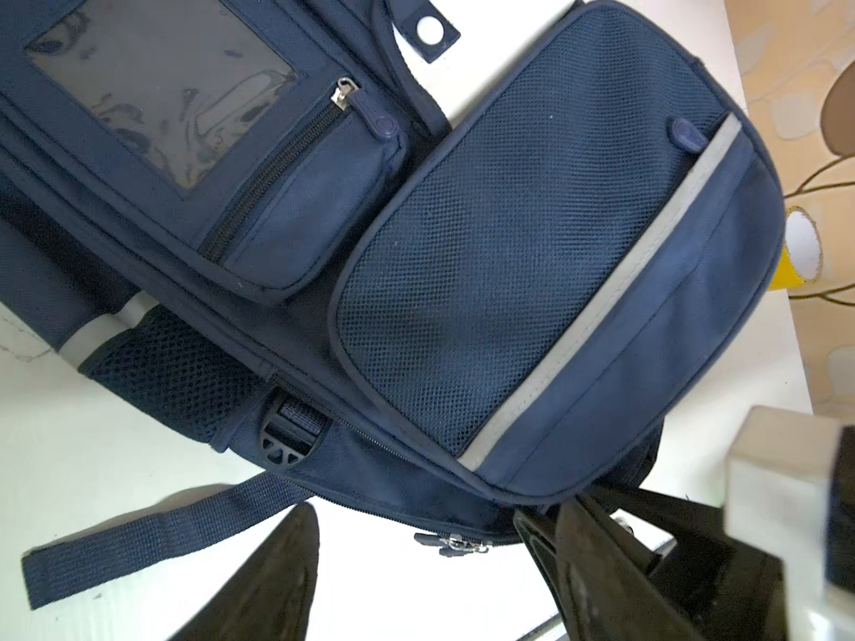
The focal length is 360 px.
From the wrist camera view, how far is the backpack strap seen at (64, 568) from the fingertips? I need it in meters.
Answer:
Right now, the backpack strap seen at (64, 568) is 0.211 meters from the gripper tips.
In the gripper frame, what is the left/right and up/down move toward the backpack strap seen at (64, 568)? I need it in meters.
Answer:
To center the backpack strap seen at (64, 568) on the tool axis, the gripper moves 0.184 meters to the left and 0.094 meters down.
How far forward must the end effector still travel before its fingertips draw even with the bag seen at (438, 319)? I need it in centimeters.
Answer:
Looking down the gripper's axis, the fingertips are behind the bag seen at (438, 319) by 8.0 centimeters.
